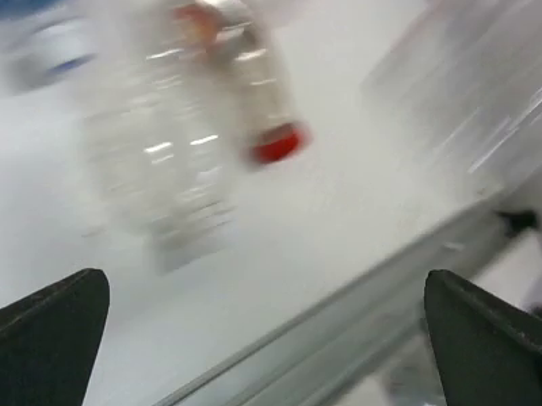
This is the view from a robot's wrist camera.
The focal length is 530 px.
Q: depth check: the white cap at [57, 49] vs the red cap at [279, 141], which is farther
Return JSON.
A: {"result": "red cap"}
